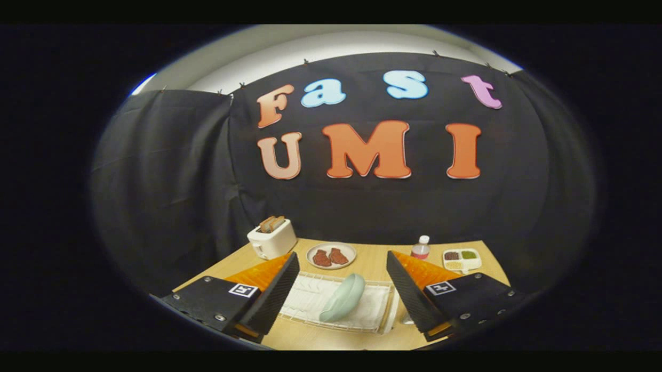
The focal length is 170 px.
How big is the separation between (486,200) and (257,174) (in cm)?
114.6

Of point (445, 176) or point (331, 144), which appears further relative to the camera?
point (331, 144)

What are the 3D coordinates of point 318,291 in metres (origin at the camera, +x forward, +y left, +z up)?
(0.460, 0.043, -0.385)

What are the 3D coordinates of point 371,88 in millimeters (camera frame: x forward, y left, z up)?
(612, -161, 474)

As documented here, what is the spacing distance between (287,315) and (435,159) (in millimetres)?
802

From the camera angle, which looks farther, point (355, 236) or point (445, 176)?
point (355, 236)

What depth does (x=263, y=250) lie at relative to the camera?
58.8 centimetres

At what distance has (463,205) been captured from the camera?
58.1 cm

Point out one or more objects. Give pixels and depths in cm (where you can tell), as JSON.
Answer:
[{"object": "white wire dish rack", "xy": [311, 302]}, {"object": "small divided white tray", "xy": [461, 259], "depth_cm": 47.6}, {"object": "round white dish", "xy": [331, 255], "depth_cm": 66.2}, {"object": "pale green plate", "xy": [343, 298]}, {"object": "wooden tabletop", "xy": [375, 265], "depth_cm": 58.4}, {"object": "white toaster", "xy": [272, 240], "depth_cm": 61.0}]

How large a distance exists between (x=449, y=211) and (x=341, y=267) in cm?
51.6

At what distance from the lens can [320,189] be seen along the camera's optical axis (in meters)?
0.789

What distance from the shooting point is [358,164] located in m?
0.707

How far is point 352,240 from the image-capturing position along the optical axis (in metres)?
0.799

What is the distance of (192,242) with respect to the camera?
72.2 cm

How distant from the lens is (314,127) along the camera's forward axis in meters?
0.738

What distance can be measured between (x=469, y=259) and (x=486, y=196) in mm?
317

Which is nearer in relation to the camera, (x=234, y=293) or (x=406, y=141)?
(x=234, y=293)

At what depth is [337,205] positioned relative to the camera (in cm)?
77.9
